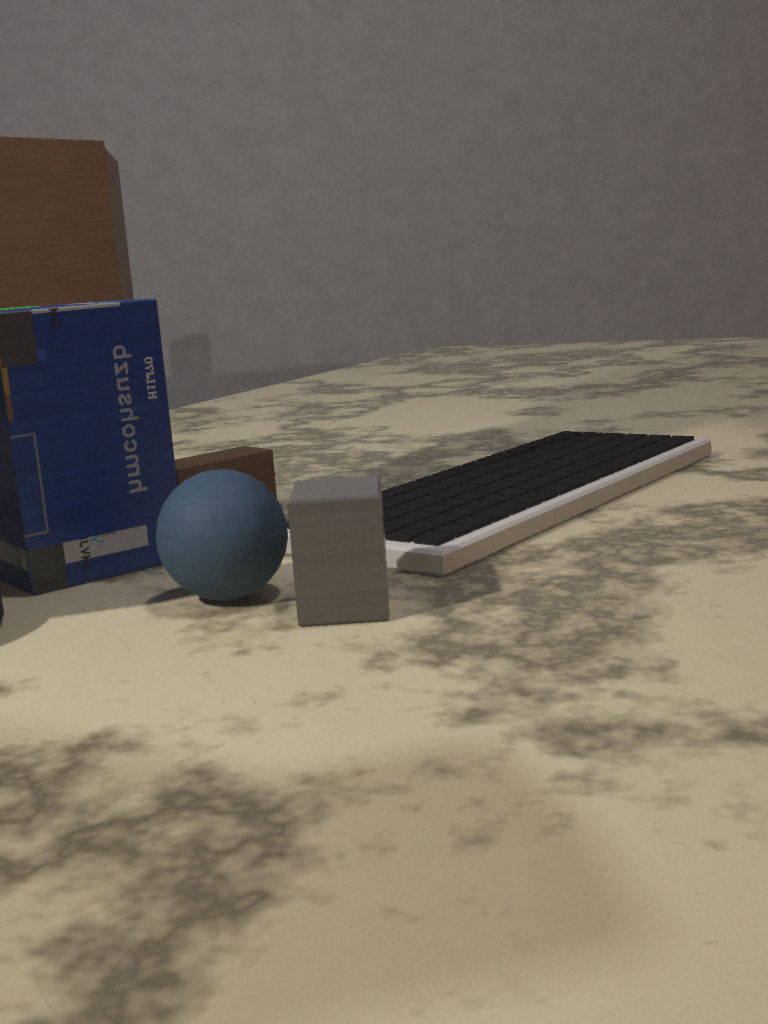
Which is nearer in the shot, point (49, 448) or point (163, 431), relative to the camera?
point (49, 448)

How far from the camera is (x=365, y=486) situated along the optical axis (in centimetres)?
54.6

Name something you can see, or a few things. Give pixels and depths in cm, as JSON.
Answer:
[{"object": "ball", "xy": [221, 534], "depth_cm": 55.6}]

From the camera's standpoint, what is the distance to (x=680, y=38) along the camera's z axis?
13.383 ft

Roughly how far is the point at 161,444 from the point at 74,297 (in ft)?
2.94

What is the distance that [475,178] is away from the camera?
4074mm

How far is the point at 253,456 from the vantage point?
0.72 metres

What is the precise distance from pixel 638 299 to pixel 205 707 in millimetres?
4024

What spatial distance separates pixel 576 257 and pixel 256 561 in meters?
3.82

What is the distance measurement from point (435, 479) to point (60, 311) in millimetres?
277

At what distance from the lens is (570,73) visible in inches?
159.36

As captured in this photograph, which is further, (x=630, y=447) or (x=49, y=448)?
(x=630, y=447)

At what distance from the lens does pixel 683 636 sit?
0.49 metres

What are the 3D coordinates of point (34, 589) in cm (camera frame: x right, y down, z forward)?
(-18.9, 4.2, 62.5)

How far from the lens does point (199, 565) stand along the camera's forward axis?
0.56 m

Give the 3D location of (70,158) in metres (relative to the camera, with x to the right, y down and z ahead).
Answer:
(-0.397, -0.447, 1.461)

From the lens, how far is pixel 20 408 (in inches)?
23.91

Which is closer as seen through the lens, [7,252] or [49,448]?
[49,448]
